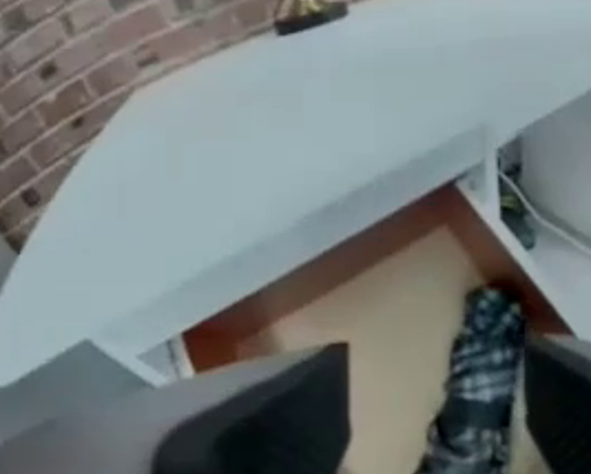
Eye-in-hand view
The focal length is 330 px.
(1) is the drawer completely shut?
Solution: no, it's open
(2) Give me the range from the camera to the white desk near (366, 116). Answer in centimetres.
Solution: 19.6 centimeters
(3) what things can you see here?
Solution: a white desk or cabinet with an open drawer, a dark plaid bundle that looks like a folded umbrella, a brick-patterned wall, a white cable, part of a gold-coloured object on a dark base, and the dark gripper fingers.
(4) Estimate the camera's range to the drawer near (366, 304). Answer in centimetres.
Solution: 32.5 centimeters
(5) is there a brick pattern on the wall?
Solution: yes, there is
